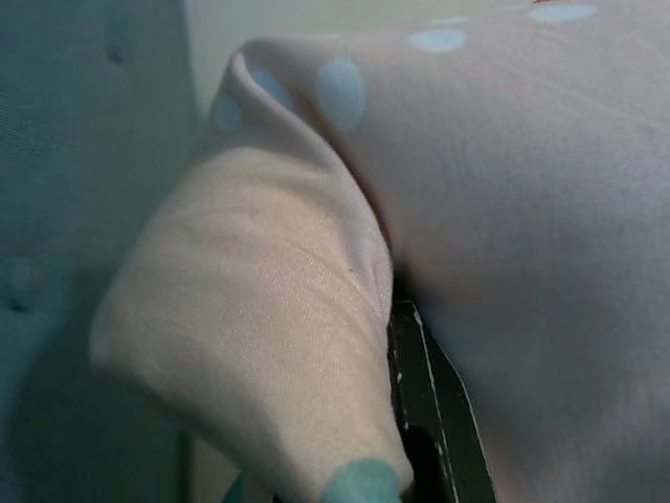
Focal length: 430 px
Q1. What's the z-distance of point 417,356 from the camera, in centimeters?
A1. About 7.3 centimeters.

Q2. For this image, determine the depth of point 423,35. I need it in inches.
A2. That's 3.3 inches.

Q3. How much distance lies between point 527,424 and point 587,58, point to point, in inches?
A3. It comes to 2.6 inches.

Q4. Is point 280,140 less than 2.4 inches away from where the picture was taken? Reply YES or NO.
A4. NO

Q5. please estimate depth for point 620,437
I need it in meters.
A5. The depth is 0.070 meters.

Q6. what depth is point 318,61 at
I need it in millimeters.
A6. Estimated at 86 millimeters.

